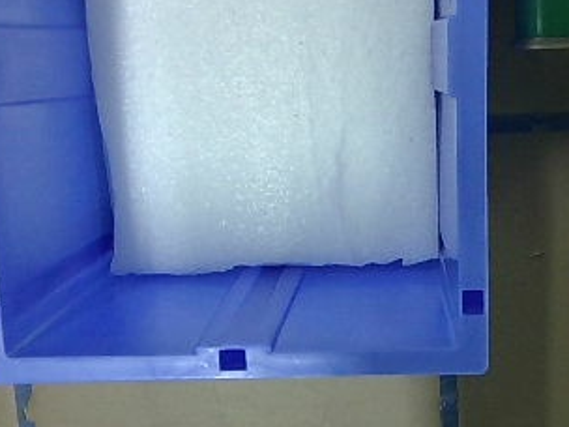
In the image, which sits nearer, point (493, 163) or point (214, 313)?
point (214, 313)

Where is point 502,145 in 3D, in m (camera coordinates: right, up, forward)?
(0.117, 0.037, 0.458)

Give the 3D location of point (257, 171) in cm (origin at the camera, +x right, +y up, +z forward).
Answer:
(-1.3, 2.1, 44.1)

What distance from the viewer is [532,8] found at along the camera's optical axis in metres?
0.373

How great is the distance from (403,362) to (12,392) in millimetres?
269

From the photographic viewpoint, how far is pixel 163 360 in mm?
354

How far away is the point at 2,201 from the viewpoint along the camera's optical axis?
363 millimetres

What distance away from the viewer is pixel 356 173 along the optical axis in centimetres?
43.6

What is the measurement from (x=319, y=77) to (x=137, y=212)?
114 mm

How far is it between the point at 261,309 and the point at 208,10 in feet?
0.485

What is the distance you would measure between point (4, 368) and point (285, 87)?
0.180 metres

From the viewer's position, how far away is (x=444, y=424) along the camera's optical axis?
491 mm

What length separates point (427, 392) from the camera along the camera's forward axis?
489 millimetres

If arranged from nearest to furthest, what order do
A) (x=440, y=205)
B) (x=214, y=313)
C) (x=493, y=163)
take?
(x=214, y=313)
(x=440, y=205)
(x=493, y=163)

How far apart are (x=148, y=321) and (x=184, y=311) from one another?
0.65 inches

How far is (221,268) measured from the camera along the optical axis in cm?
45.2

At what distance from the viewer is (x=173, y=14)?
1.416 ft

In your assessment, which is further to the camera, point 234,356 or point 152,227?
point 152,227

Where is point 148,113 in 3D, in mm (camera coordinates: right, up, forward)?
(-66, 49, 441)

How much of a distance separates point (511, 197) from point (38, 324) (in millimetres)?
246

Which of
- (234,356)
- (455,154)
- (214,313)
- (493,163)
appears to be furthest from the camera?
(493,163)

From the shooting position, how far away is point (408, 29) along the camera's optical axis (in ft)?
1.377
